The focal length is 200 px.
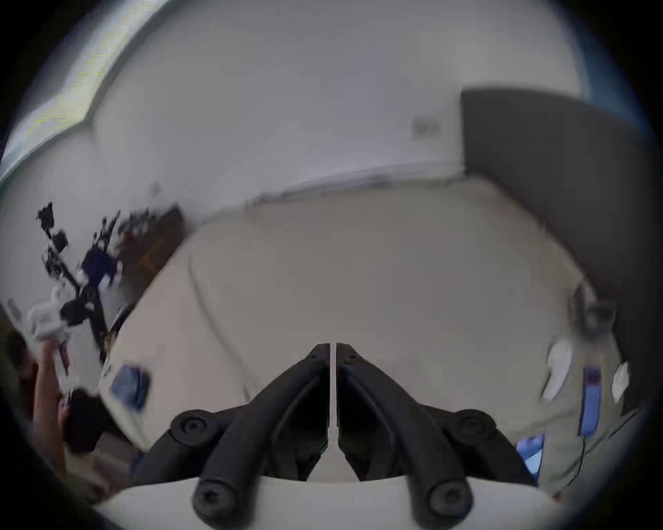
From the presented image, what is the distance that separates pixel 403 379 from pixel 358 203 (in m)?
0.777

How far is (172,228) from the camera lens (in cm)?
135.2

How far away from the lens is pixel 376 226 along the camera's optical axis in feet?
2.349

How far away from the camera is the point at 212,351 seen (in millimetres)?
451

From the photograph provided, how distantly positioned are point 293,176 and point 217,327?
1.022m

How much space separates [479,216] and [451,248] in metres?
0.270

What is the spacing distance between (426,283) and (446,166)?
1.022 meters

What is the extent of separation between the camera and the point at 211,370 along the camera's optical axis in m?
0.406

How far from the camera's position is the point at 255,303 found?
56.1 cm

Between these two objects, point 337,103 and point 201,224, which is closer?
point 337,103

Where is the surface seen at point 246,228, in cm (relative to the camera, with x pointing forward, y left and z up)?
(101.0, 47.0, 20.4)

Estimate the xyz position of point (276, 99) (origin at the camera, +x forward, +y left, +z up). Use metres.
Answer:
(0.841, 0.320, 0.963)

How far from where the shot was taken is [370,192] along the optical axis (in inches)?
38.30

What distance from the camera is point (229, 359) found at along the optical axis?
16.80 inches

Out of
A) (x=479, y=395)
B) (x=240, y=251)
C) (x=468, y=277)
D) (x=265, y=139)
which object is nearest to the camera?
(x=479, y=395)

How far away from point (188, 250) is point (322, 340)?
110.3cm

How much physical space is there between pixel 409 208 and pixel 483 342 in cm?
61.3

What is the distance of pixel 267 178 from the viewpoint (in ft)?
3.913

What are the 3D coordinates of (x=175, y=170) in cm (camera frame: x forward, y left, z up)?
(111.3, 123.2, 74.8)

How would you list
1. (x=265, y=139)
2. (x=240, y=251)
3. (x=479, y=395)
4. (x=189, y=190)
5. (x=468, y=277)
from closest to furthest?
(x=479, y=395) < (x=468, y=277) < (x=240, y=251) < (x=265, y=139) < (x=189, y=190)

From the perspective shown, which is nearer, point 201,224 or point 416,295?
point 416,295

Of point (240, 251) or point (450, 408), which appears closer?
point (450, 408)

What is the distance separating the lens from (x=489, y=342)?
1.015 ft
